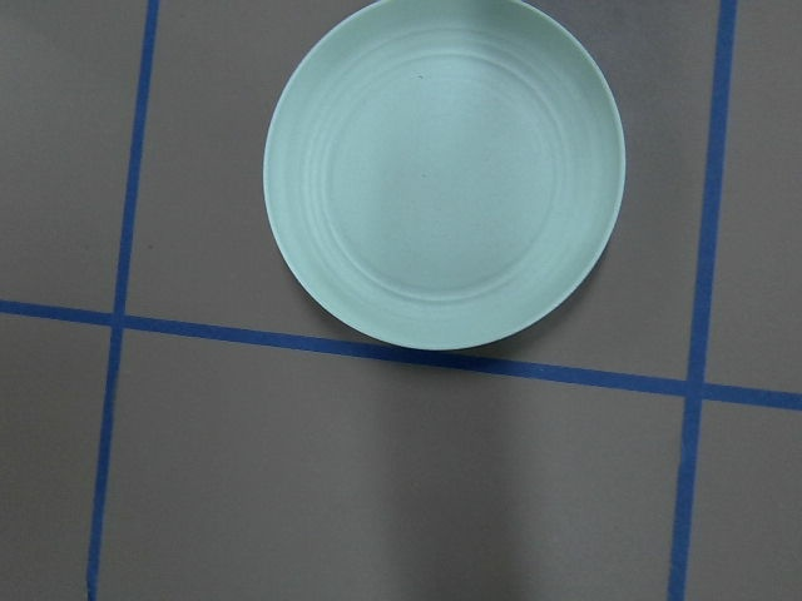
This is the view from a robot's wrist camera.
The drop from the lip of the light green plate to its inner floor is 2.4 centimetres.
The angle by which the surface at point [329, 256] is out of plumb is 63 deg.
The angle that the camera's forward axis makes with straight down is 11 deg.
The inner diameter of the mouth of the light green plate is 21.6 centimetres.
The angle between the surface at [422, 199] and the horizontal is 2 deg.
